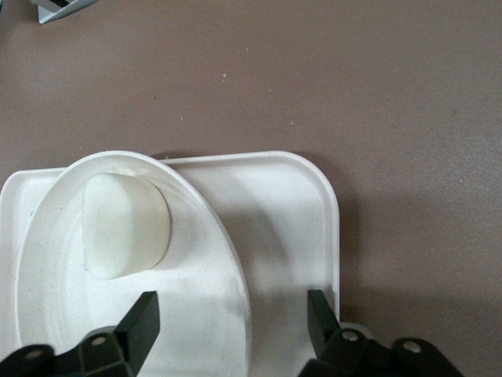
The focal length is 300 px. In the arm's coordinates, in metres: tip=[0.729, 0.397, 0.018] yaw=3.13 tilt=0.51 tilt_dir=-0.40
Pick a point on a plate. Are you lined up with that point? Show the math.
Plate: at (199, 283)
Going straight down, the gripper lands at: (237, 298)
Error right in the picture ≈ -0.024 m
Error up in the picture ≈ 0.006 m
Picture right, in the arm's axes = (cos(yaw), sin(yaw)) = (cos(3.13), sin(3.13)) = (-1.000, 0.012)
Picture up, in the arm's axes = (-sin(yaw), cos(yaw)) = (-0.012, -1.000)
Move = error right × picture right + error up × picture up = -0.024 × (-1.000, 0.012) + 0.006 × (-0.012, -1.000) = (0.024, -0.006) m
New position = tip + move = (0.729, 0.397) + (0.024, -0.006) = (0.753, 0.391) m
Length of the move = √(0.024² + (-0.006)²) = 0.025 m
Lined up (within 0.02 m)? 0.025 ≥ 0.02, so no
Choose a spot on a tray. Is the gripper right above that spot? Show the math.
Tray: at (272, 199)
Going straight down, the gripper lands at: (237, 298)
Error right in the picture ≈ 0.021 m
Error up in the picture ≈ 0.053 m
Picture right, in the arm's axes = (cos(yaw), sin(yaw)) = (cos(3.13), sin(3.13)) = (-1.000, 0.012)
Picture up, in the arm's axes = (-sin(yaw), cos(yaw)) = (-0.012, -1.000)
Move = error right × picture right + error up × picture up = 0.021 × (-1.000, 0.012) + 0.053 × (-0.012, -1.000) = (-0.022, -0.053) m
New position = tip + move = (0.729, 0.397) + (-0.022, -0.053) = (0.707, 0.344) m
Length of the move = √((-0.022)² + (-0.053)²) = 0.057 m
Lined up (within 0.02 m)? 0.057 ≥ 0.02, so no
